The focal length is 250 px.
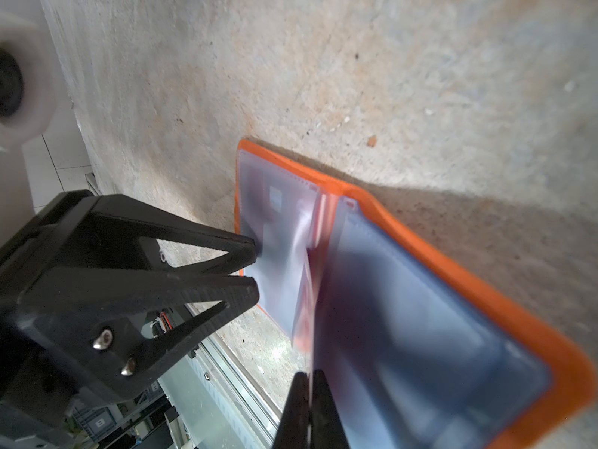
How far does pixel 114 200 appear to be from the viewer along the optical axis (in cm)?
13.0

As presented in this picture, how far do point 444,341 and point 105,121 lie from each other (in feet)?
1.258

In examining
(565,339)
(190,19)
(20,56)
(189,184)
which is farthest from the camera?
(189,184)

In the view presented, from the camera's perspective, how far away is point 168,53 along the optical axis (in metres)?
0.165

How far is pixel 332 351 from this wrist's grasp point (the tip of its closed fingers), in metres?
0.022

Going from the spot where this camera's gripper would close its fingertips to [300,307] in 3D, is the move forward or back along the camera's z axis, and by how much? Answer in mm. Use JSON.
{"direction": "forward", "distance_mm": 41}

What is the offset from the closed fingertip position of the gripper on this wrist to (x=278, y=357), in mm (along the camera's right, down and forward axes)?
(-16, 34, 88)

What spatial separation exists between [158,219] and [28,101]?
58mm

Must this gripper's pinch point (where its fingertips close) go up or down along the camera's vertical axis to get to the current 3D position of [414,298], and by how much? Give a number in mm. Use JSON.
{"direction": "up", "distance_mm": 34}

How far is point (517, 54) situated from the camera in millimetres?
58

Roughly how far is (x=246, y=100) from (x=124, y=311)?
100mm

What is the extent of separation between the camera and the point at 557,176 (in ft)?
0.190

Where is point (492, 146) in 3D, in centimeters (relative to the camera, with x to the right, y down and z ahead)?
(5.0, -1.8, 6.5)

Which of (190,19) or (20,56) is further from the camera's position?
(190,19)

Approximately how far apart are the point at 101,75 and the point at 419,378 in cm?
35.3

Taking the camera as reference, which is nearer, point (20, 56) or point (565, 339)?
point (565, 339)

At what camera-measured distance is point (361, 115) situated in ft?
0.286

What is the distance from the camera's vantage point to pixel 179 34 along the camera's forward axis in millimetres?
151

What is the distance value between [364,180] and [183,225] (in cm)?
9.4

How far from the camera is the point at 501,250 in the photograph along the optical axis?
69mm

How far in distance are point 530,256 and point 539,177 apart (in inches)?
0.77

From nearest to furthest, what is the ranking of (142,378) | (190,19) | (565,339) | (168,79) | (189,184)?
1. (565,339)
2. (142,378)
3. (190,19)
4. (168,79)
5. (189,184)

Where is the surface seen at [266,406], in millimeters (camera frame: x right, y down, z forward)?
(-29, 152, 215)

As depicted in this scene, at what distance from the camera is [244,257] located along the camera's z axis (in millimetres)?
143

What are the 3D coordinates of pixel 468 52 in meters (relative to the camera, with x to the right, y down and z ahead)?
(0.042, -0.039, 0.064)

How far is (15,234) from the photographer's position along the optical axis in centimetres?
11.0

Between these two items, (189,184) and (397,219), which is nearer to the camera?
(397,219)
